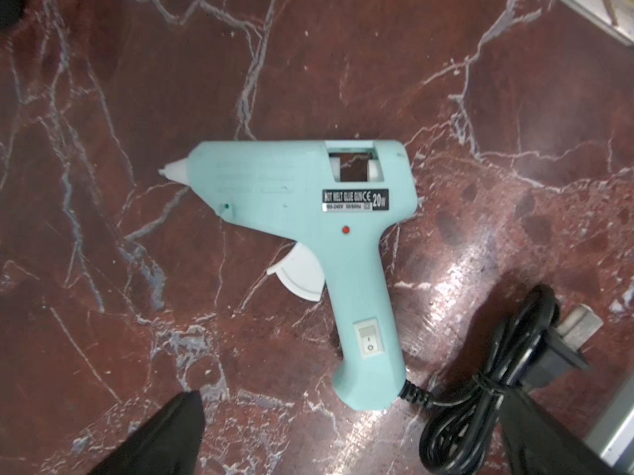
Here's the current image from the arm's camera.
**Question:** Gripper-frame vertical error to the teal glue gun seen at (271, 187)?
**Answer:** 43 millimeters up

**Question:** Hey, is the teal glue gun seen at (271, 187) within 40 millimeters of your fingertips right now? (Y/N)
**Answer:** N

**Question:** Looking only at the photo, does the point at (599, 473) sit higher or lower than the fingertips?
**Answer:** lower

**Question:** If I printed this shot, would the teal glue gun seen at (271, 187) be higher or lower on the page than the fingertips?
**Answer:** higher

